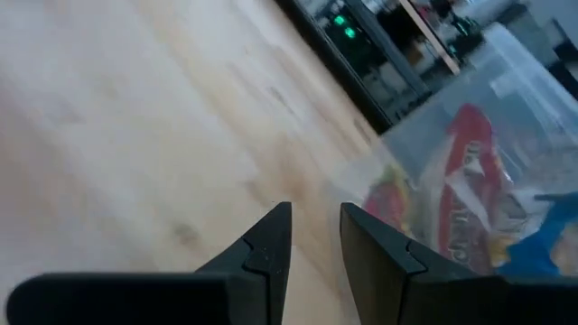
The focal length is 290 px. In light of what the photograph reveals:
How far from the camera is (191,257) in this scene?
14.0cm

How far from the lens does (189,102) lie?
189mm

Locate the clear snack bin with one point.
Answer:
(470, 199)

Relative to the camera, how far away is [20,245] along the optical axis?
101 millimetres

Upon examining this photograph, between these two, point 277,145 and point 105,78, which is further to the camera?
point 277,145

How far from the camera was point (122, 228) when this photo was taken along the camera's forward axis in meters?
0.126

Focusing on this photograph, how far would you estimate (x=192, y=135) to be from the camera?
0.177m

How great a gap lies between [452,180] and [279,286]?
0.128 m

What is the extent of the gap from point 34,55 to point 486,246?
0.230 meters

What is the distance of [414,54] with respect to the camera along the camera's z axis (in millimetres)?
2869

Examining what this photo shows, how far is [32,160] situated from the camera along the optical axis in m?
0.116

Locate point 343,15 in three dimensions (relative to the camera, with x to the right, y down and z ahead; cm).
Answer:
(48.8, -133.6, 262.5)

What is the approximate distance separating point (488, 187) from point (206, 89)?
0.590 ft

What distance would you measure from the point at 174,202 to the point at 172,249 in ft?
0.079

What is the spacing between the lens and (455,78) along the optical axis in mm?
177

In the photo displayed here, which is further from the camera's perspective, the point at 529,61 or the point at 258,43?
the point at 258,43

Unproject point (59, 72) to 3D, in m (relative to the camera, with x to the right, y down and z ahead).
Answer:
(-0.111, -0.044, 0.140)

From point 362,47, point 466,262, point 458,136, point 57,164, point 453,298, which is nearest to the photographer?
point 453,298
